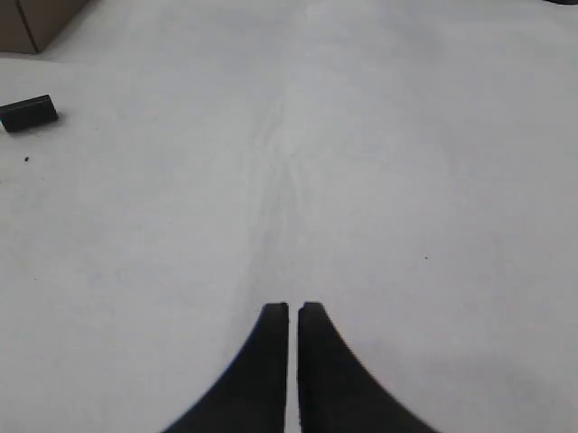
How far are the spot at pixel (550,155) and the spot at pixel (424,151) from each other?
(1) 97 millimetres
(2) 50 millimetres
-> (1) 97 millimetres
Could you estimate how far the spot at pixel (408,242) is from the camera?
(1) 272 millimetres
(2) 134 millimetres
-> (1) 272 millimetres
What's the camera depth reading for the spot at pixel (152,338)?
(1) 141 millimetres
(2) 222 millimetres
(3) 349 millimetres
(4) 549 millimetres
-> (2) 222 millimetres
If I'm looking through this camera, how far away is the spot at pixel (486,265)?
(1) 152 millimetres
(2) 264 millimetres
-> (2) 264 millimetres
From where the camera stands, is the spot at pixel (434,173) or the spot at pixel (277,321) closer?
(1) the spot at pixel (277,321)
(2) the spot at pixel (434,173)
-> (1) the spot at pixel (277,321)
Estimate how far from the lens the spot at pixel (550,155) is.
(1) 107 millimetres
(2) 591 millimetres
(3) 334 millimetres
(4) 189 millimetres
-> (3) 334 millimetres
